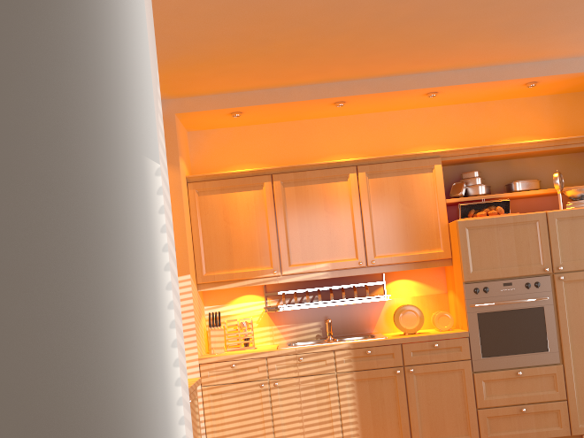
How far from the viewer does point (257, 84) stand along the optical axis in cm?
517

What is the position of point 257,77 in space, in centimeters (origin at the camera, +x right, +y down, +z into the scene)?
(-22, -89, 500)

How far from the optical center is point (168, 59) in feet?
14.6

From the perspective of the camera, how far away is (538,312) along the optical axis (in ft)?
17.0

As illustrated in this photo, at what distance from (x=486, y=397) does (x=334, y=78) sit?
233 cm

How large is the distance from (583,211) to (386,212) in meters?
1.31

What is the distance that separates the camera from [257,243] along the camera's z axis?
18.1 ft

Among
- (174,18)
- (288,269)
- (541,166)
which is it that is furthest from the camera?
(541,166)

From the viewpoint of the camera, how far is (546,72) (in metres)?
5.31

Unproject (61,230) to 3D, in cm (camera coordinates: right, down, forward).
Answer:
(-49, 3, 168)

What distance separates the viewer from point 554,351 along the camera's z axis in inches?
203

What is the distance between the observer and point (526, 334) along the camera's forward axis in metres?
5.16

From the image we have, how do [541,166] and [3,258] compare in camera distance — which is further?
[541,166]

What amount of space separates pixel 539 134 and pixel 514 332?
1.59 meters

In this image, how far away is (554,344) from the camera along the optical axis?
5152 millimetres

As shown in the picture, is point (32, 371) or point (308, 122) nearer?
point (32, 371)

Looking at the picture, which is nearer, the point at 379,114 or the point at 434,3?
the point at 434,3

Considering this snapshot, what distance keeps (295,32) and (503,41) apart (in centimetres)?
136

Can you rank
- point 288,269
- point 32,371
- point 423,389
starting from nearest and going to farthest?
point 32,371, point 423,389, point 288,269

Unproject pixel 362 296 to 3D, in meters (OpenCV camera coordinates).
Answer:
(0.52, 0.58, 5.76)

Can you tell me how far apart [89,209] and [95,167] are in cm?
9

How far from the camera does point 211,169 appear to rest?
588cm

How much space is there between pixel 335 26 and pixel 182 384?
2896mm
